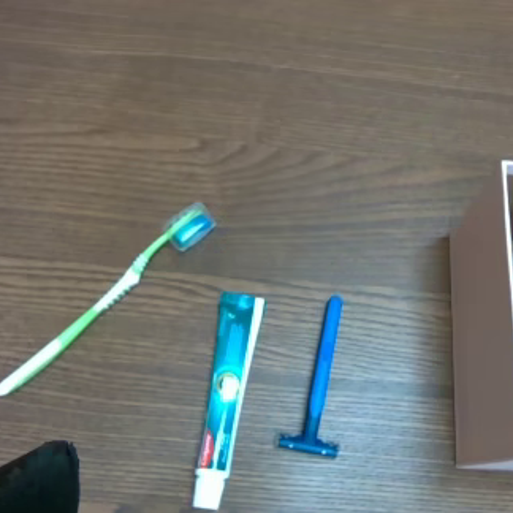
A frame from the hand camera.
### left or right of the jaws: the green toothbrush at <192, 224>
Left.

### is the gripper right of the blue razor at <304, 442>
Yes.

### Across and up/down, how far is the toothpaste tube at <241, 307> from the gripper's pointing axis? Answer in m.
0.066 m to the left and 0.105 m down.

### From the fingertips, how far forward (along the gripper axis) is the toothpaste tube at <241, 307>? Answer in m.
Roughly 0.256 m.

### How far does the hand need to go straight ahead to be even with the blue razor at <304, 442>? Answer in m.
Roughly 0.189 m.

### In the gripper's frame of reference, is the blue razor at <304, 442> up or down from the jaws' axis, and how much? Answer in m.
0.170 m down.

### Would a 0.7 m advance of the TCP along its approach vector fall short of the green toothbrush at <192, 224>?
No.

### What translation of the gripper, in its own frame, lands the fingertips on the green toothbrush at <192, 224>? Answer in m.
0.106 m to the left, 0.056 m down and 0.297 m forward.

